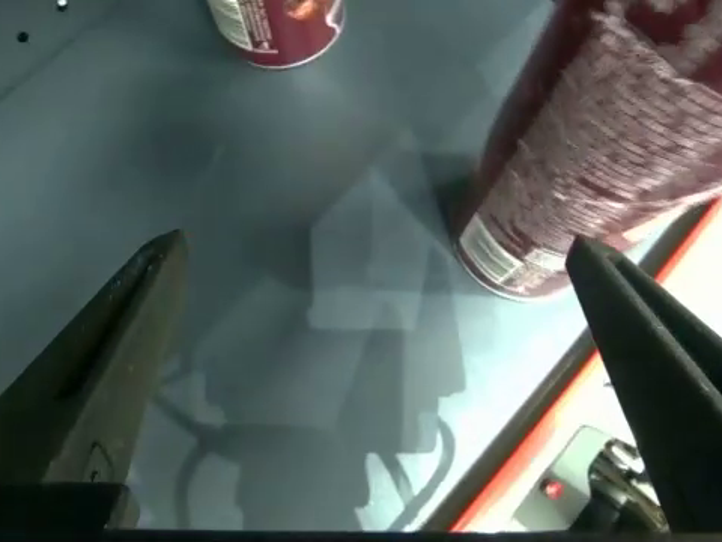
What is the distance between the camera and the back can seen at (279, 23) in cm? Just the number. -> 22.5
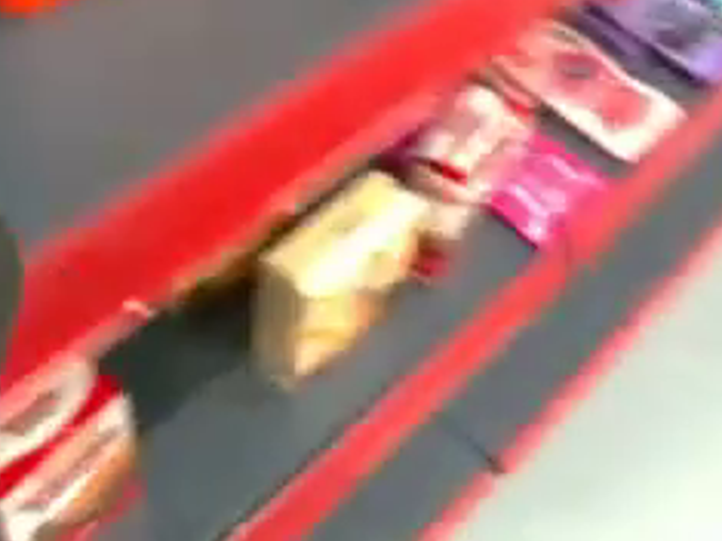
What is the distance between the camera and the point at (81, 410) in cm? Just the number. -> 60.5
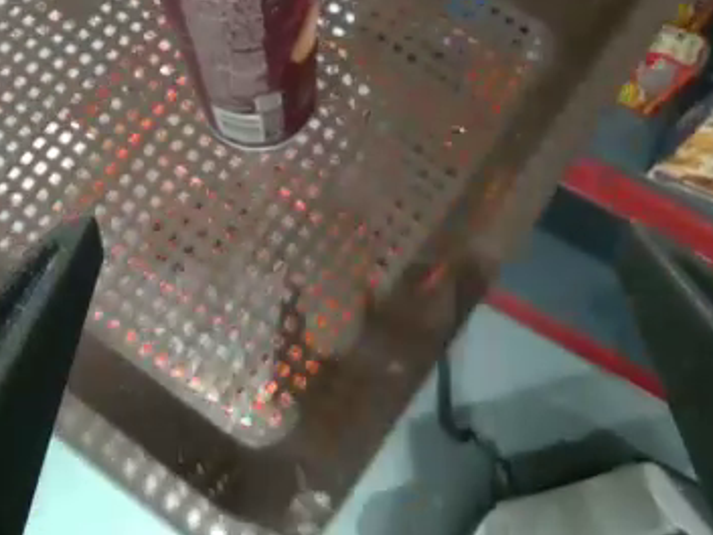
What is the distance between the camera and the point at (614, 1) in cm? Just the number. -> 36.2
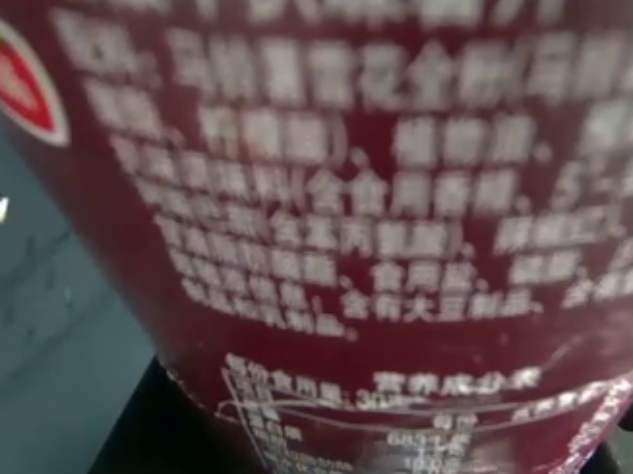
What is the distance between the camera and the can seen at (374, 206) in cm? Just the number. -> 3.7
